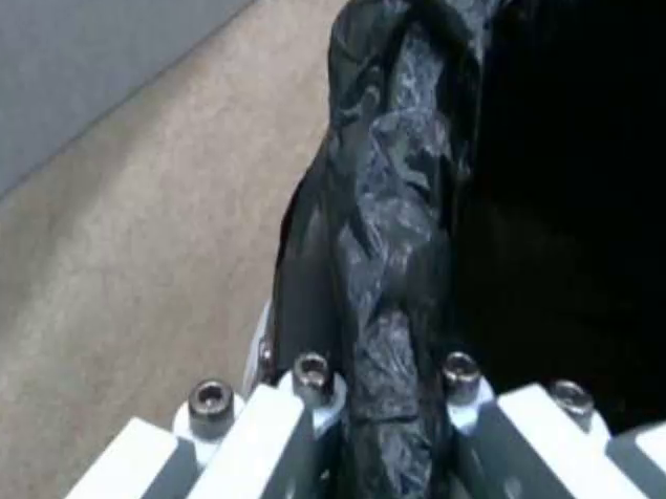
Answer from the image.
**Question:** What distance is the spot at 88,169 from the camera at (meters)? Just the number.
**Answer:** 0.519

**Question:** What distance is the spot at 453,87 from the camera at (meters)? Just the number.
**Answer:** 0.120

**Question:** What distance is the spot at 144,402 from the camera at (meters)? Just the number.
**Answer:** 0.430

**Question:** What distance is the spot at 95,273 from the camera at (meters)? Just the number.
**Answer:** 0.472

